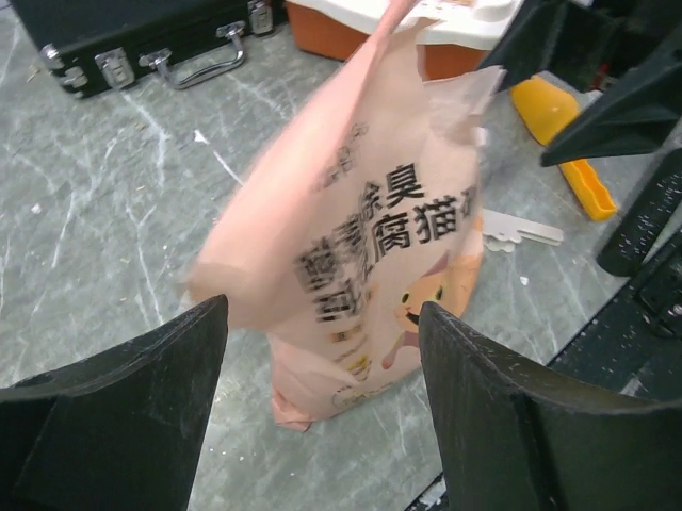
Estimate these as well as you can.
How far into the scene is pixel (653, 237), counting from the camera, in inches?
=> 17.4 inches.
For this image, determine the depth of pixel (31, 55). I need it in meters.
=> 0.484 meters.
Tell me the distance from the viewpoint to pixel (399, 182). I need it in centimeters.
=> 23.2 centimeters.
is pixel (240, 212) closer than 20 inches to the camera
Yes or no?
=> Yes.
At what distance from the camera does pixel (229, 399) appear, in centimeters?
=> 36.4 centimeters.
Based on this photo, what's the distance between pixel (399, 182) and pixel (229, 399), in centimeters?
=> 24.9 centimeters.
